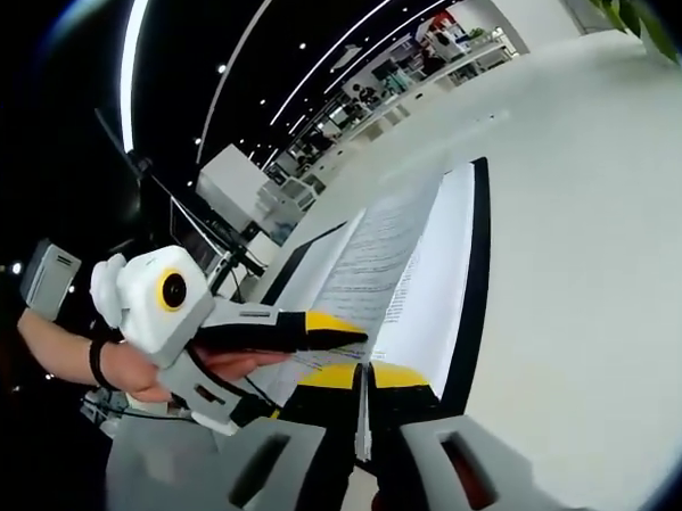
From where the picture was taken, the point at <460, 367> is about 111 mm away.
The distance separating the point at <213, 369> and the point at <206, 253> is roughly 632 mm.
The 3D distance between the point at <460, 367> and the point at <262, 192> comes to 4168 mm.
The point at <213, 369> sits 163 mm from the camera.
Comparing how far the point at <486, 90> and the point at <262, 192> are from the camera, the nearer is the point at <486, 90>.
